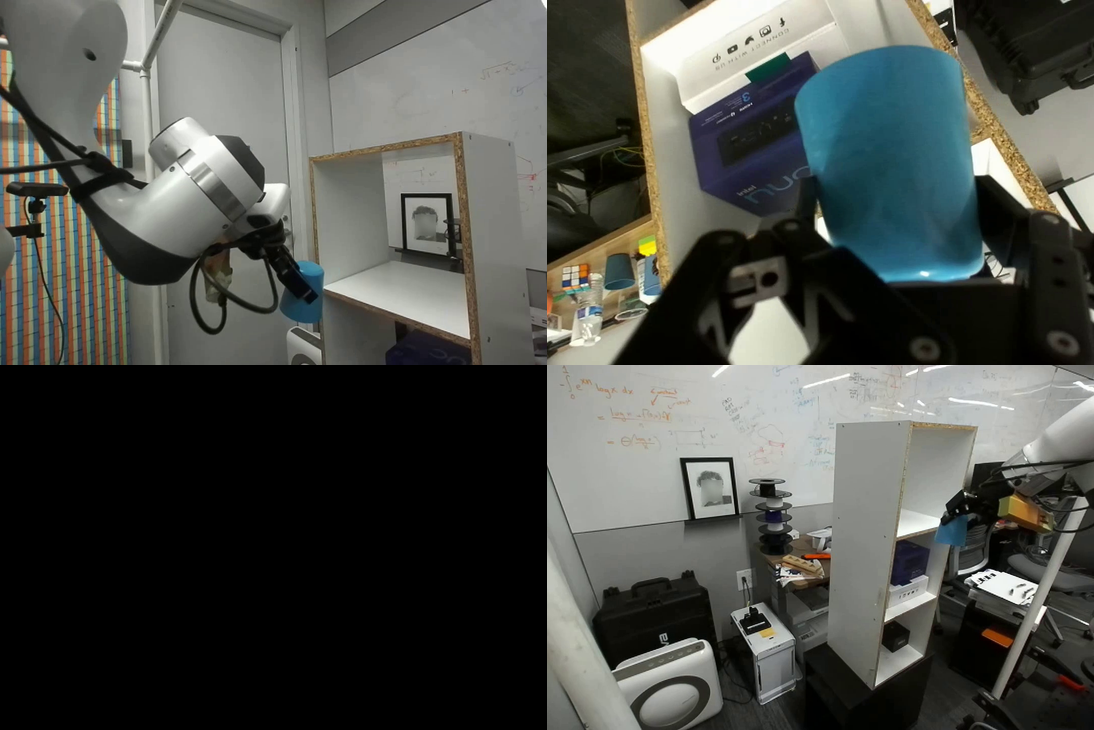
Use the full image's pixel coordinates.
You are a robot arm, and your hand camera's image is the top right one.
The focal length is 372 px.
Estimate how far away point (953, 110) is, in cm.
14.4
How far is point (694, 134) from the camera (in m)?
0.455
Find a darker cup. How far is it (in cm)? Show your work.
Pixel: (618, 272)
Edge pixels: (614, 254), (620, 289)
Size in pixels = √((620 − 614)² + (289 − 254)²) = 36 px
Real size ≈ 9.8 cm
Distance from the camera = focal length × real size ÷ size in pixels = 372 × 9.8 ÷ 36 = 101.3 cm
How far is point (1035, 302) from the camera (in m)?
0.078
